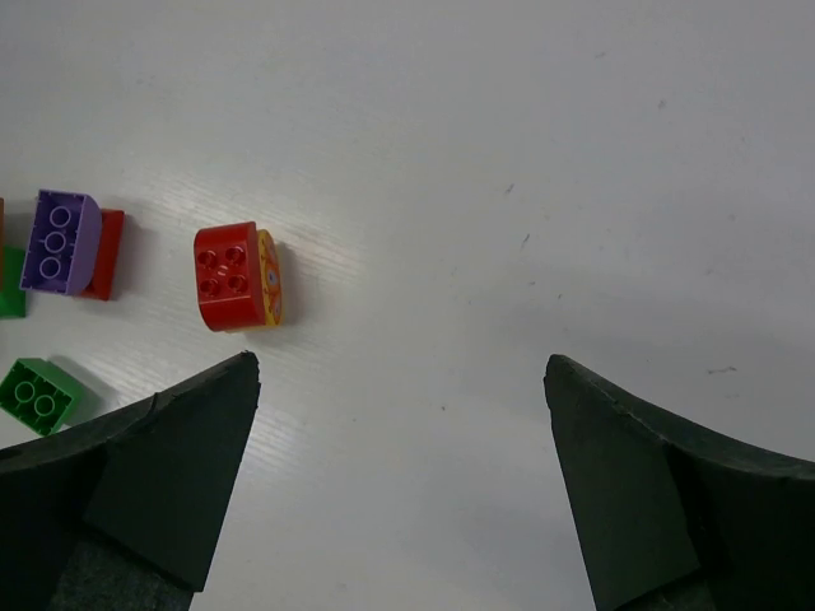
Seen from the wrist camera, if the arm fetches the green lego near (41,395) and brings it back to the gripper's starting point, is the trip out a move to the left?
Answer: yes
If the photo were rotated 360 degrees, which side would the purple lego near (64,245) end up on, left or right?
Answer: left
